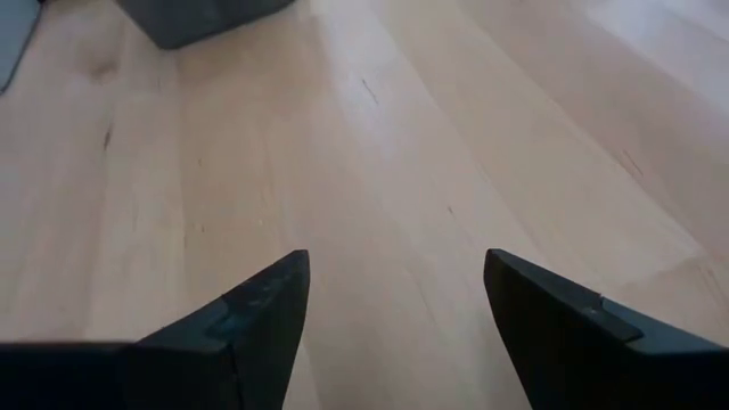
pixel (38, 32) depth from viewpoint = 38.6 centimetres.
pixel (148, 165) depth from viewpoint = 22.0 centimetres.
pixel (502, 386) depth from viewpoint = 11.8 centimetres.
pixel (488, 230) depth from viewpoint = 14.7 centimetres.
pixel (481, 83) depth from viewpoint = 19.1 centimetres.
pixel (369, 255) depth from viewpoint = 15.4 centimetres.
